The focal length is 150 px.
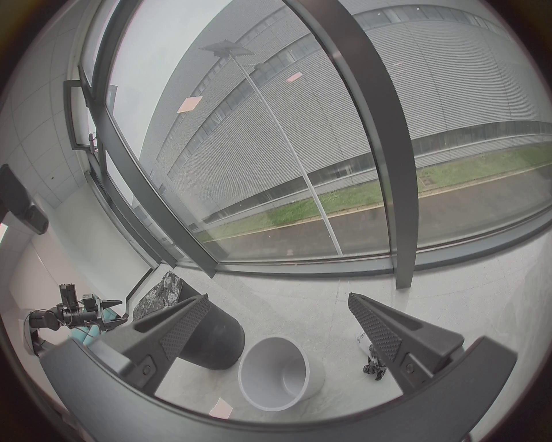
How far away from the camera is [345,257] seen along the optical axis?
700 millimetres

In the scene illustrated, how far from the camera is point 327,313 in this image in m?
0.570

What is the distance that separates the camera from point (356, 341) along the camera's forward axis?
1.365 feet

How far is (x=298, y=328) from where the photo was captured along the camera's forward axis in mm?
581

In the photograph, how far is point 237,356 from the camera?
1.860ft

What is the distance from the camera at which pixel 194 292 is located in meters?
0.556

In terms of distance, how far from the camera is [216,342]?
50.6 centimetres

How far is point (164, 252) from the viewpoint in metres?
1.991
